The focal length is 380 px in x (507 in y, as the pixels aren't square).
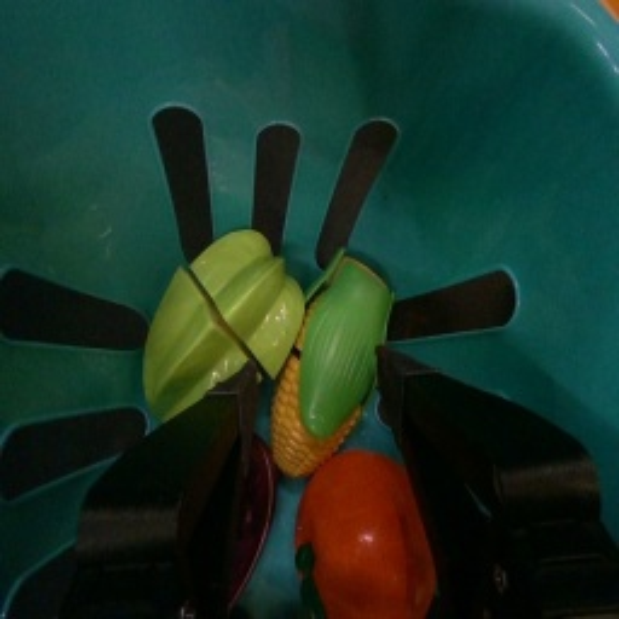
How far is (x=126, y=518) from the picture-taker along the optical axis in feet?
0.227

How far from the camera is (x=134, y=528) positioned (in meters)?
0.069

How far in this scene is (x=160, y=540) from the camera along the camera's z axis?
0.069 metres

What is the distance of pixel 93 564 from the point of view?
6.9 cm

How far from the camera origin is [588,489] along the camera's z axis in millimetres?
72

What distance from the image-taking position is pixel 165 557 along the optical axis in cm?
6.9

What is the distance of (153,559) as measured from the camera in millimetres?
69
